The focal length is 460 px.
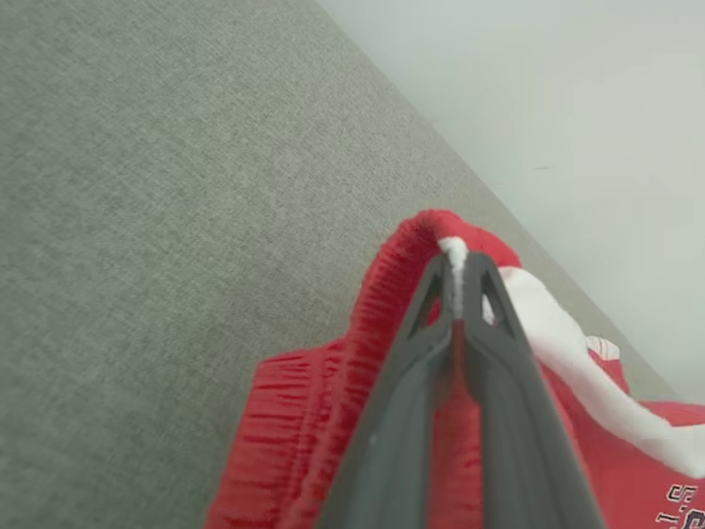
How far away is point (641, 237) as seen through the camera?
51.1 cm

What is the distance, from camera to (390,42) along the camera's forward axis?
45.5 centimetres

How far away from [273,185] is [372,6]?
0.324 meters

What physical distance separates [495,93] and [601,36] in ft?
0.376

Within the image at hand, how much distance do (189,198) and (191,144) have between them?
2.4 cm

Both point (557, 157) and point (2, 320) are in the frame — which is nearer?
point (2, 320)

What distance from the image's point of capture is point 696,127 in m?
0.412

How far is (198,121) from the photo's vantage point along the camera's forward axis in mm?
190

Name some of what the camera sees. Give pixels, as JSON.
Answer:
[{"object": "red shorts", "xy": [300, 423]}]

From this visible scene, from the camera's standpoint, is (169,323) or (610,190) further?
(610,190)

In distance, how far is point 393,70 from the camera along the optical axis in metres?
0.472

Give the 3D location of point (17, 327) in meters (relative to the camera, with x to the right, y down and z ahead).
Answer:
(-0.080, 0.015, 0.128)

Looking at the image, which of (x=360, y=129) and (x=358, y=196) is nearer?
(x=358, y=196)

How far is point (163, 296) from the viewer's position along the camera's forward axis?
0.153 metres

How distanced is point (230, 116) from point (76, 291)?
9.6 cm

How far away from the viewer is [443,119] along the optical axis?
0.489 meters

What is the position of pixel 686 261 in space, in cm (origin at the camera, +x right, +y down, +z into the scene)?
(42.5, -0.3, 51.4)

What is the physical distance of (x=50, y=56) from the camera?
16.2 centimetres
